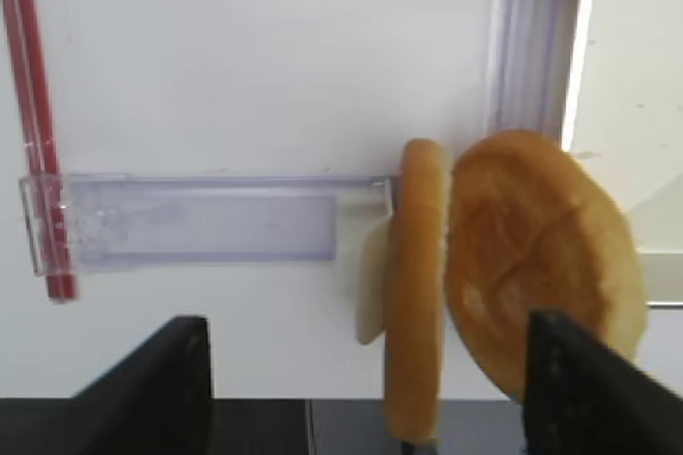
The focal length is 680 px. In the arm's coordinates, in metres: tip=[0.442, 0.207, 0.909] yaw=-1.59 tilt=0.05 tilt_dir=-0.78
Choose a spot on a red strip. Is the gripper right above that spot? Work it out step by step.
Red strip: at (35, 140)
Going straight down, the gripper lands at: (350, 156)
Gap right in the picture: about -0.114 m
Gap up in the picture: about 0.007 m
Picture right, in the arm's axes = (cos(yaw), sin(yaw)) = (cos(-1.59), sin(-1.59)) = (-0.019, -1.000)
Picture up, in the arm's axes = (-sin(yaw), cos(yaw)) = (1.000, -0.019)
Move = gap right * picture right + gap up * picture up = -0.114 * (-0.019, -1.000) + 0.007 * (1.000, -0.019) = (0.009, 0.114) m
Target = tip + move = (0.442, 0.207) + (0.009, 0.114) = (0.451, 0.321) m
Length of the move = sqrt(0.009^2 + 0.114^2) = 0.114 m
Lined up (within 0.02 m)? 0.114 >= 0.02, so no
